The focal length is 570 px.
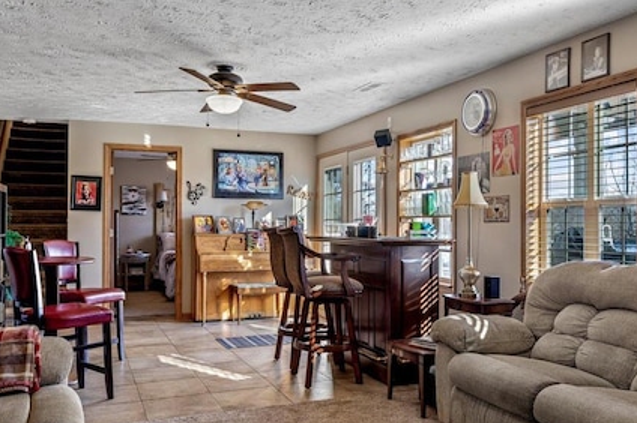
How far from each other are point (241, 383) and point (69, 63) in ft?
9.24

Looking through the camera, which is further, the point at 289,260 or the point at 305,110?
the point at 305,110

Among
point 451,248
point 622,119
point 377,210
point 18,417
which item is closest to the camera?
point 18,417

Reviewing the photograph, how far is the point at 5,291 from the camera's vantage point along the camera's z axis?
529cm

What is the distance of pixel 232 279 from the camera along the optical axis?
717 cm

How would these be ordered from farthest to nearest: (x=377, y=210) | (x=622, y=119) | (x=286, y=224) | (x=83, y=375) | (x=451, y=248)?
1. (x=286, y=224)
2. (x=377, y=210)
3. (x=451, y=248)
4. (x=83, y=375)
5. (x=622, y=119)

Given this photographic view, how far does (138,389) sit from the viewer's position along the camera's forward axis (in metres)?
4.12

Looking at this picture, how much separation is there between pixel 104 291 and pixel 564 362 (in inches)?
137

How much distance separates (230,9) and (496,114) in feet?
7.30

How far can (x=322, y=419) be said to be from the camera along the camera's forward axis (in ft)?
11.2

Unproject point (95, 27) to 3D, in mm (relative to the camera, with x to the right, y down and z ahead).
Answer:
(-1412, -1164, 3718)

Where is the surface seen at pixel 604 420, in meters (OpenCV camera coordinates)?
(1.10, 0.81, 2.15)

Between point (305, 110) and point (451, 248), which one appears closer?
point (451, 248)

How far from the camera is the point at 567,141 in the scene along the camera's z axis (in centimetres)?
387

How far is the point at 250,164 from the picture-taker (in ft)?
25.5

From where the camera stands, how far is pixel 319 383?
423 centimetres

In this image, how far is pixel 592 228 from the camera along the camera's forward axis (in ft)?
12.0

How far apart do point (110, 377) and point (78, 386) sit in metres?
0.41

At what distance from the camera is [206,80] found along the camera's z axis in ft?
12.8

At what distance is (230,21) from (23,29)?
1.36 metres

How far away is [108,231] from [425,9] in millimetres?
5057

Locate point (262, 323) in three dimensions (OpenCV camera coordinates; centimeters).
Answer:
(-68, 136, 692)

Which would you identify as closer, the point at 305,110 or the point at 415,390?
the point at 415,390
